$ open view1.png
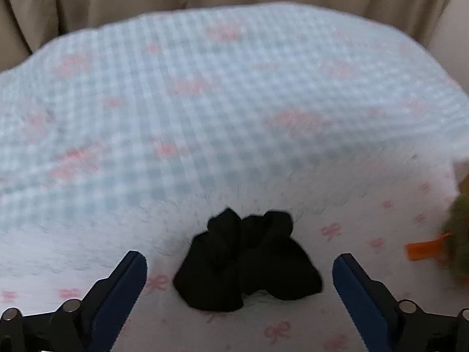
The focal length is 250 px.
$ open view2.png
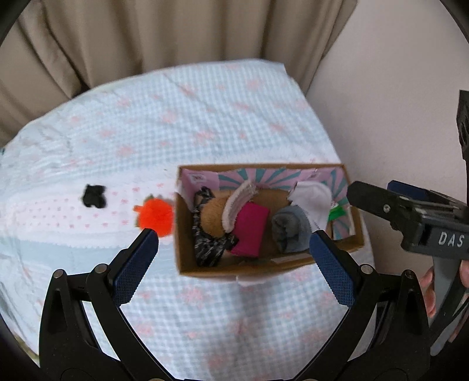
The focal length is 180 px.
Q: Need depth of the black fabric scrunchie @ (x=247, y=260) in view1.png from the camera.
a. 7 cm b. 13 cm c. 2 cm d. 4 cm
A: b. 13 cm
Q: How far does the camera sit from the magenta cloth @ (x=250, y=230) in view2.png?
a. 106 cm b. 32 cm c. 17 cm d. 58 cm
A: b. 32 cm
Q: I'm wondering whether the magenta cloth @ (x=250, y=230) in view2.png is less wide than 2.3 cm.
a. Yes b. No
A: b. No
